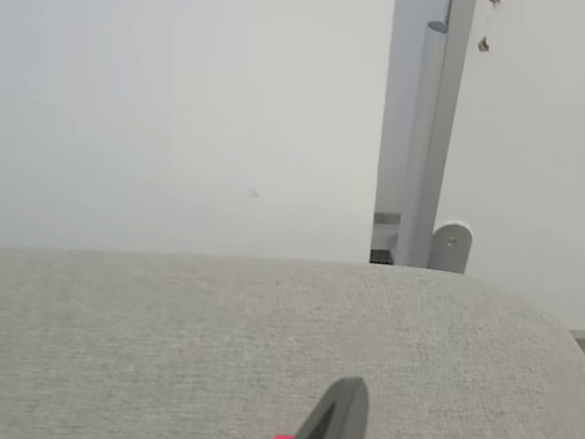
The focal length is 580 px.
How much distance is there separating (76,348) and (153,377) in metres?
0.05

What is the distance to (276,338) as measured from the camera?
1.144 ft

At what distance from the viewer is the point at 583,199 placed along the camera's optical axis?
578 millimetres

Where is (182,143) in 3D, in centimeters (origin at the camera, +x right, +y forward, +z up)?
(-7.7, 49.4, 5.4)

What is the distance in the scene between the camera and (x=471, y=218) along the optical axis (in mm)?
592

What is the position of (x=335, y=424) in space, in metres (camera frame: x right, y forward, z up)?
(0.006, 0.091, -0.032)

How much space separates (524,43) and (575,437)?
1.166 ft

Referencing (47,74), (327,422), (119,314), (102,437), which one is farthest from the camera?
(47,74)

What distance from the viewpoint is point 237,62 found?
0.46 m

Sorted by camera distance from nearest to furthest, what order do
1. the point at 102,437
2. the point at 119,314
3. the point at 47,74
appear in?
the point at 102,437 < the point at 119,314 < the point at 47,74

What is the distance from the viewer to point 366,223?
0.52m

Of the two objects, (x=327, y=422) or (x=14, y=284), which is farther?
(x=14, y=284)

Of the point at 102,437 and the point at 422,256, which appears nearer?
the point at 102,437

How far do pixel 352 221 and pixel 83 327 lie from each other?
0.786ft

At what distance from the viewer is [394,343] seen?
13.59 inches

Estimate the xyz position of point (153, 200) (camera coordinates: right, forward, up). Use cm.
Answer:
(-10.4, 51.9, 1.2)

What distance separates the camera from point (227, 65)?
0.46 metres

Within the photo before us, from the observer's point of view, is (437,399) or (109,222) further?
(109,222)

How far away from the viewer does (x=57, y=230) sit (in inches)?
21.11

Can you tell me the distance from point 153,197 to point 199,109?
85mm

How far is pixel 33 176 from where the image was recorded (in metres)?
0.51

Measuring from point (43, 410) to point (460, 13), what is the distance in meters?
0.36

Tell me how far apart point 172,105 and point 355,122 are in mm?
130
